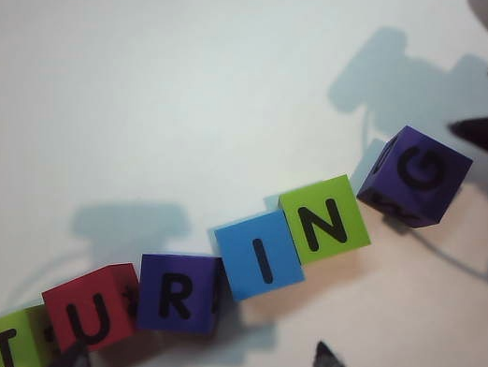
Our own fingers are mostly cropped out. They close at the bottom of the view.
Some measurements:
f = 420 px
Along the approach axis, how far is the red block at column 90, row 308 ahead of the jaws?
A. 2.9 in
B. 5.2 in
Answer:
B
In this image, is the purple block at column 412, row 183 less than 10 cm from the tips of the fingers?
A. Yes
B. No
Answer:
B
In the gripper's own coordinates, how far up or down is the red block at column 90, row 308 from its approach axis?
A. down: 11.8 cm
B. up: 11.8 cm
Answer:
A
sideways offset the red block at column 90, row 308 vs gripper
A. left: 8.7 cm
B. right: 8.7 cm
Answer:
A
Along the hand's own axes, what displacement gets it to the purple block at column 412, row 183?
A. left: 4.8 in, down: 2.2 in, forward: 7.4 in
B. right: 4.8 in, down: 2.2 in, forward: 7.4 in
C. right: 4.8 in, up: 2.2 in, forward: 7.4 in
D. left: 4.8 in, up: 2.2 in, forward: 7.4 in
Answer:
B
